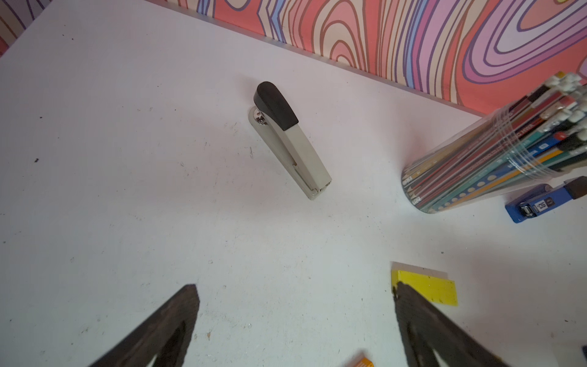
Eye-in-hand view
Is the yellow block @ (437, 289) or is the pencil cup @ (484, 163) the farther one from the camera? The yellow block is further away.
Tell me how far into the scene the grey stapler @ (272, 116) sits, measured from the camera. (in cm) I'd say 24.6 centimeters.
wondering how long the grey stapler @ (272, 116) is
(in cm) It measures roughly 13.9 centimeters.
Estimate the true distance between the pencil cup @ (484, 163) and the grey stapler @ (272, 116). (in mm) Straight line: 239 millimeters.
